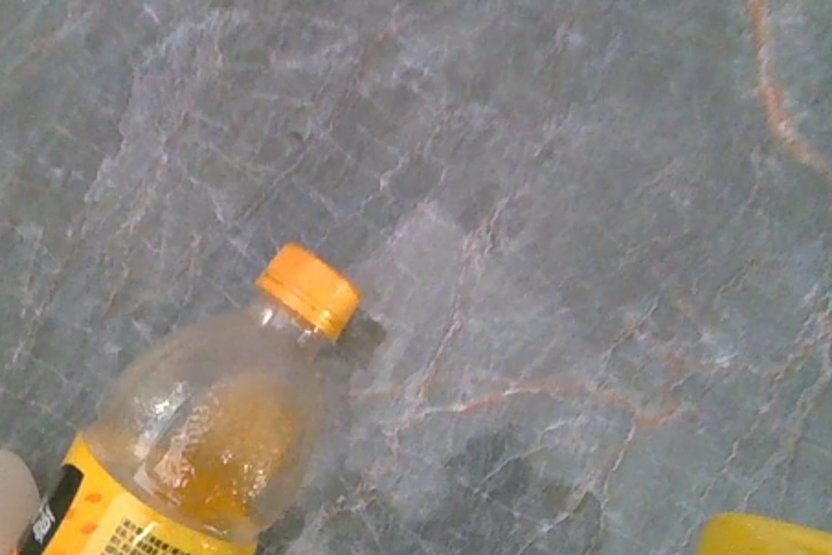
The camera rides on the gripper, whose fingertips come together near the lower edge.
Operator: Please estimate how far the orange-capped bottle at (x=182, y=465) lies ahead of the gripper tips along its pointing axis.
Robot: 8 cm.
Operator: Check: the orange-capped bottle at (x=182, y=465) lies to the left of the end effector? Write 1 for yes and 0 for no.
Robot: 1
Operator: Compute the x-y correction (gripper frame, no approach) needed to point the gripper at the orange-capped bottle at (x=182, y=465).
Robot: Left by 4 cm; down by 5 cm.
